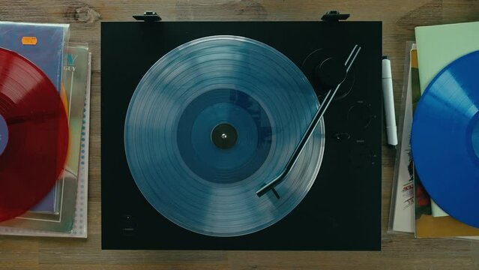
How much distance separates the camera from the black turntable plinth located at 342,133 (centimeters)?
92.7

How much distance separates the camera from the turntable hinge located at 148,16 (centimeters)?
91.8

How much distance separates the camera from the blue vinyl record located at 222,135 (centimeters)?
89.5

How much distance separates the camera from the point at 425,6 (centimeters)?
110.4

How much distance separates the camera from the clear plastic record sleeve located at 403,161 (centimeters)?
109.5

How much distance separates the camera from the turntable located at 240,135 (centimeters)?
90.0

